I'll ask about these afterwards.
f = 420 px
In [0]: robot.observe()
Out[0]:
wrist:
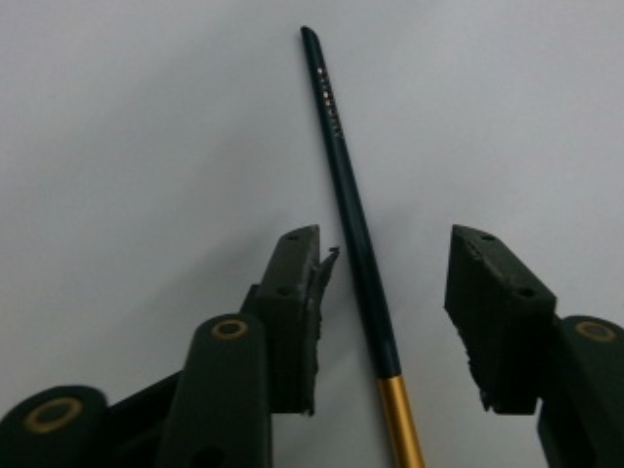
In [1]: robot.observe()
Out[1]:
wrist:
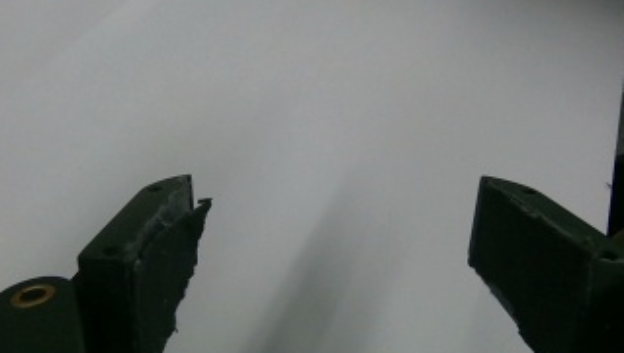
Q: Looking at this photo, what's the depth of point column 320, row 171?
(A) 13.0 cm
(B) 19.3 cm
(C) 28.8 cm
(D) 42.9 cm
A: B
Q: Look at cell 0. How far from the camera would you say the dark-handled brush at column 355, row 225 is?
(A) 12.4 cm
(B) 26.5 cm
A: A
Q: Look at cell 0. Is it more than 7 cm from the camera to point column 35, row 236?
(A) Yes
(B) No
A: A
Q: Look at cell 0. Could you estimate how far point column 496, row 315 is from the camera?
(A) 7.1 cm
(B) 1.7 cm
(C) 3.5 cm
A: A
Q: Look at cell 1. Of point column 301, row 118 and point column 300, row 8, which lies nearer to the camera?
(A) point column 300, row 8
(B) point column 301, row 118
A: B
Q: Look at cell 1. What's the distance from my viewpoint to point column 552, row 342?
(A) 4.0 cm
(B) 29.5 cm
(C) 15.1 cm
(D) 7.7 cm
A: D
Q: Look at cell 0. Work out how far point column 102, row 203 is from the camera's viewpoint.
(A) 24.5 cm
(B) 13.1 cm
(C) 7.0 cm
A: B
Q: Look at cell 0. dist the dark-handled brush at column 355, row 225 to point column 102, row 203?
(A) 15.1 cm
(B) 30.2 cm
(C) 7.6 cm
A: C
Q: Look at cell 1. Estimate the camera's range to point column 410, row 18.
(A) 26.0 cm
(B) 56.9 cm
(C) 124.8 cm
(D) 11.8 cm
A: A
